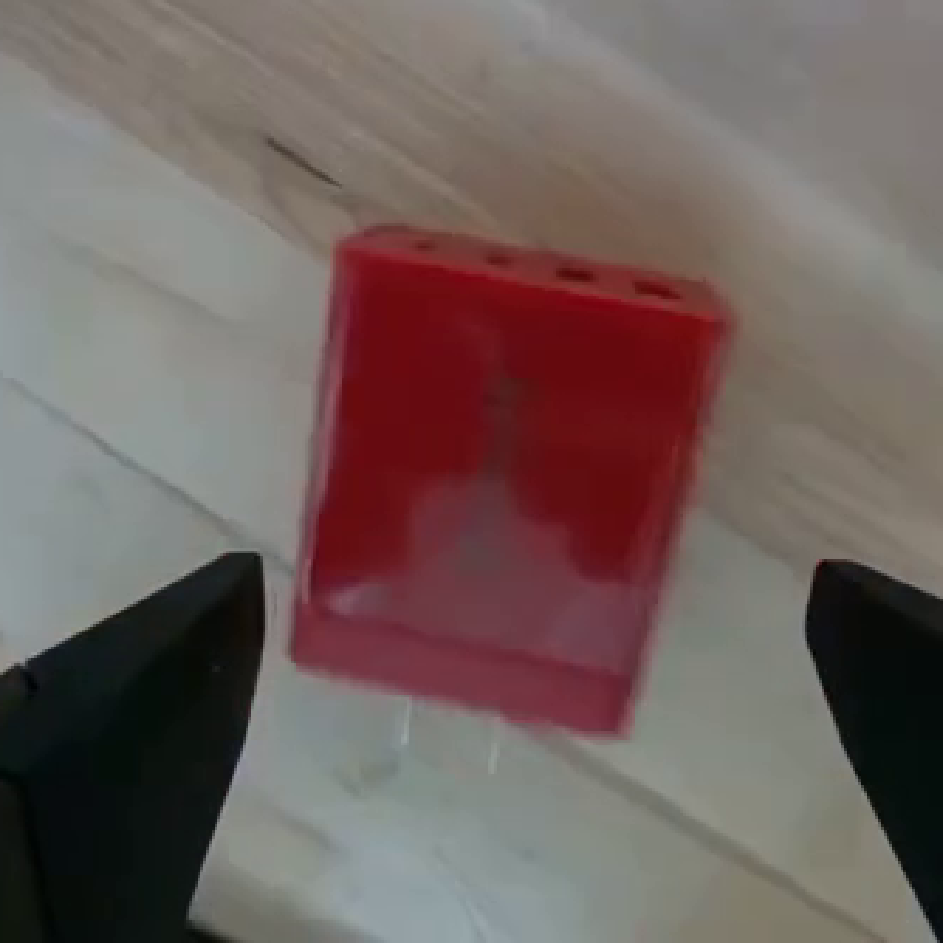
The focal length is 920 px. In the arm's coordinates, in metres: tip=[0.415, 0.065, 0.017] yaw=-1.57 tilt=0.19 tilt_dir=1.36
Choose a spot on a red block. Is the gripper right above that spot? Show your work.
Red block: pixel (498, 478)
Spot straight below the gripper: (546, 596)
Offset right in the picture ≈ -0.006 m
Offset up in the picture ≈ 0.015 m
Picture right, in the arm's axes = (cos(yaw), sin(yaw)) = (cos(-1.57), sin(-1.57)) = (0.001, -1.000)
Picture up, in the arm's axes = (-sin(yaw), cos(yaw)) = (1.000, 0.001)
Move = offset right * picture right + offset up * picture up = -0.006 * (0.001, -1.000) + 0.015 * (1.000, 0.001) = (0.015, 0.006) m
New position = tip + move = (0.415, 0.065) + (0.015, 0.006) = (0.430, 0.071) m
Length of the move = sqrt(0.015^2 + 0.006^2) = 0.016 m
Lined up (within 0.02 m)? 0.016 < 0.02, so yes
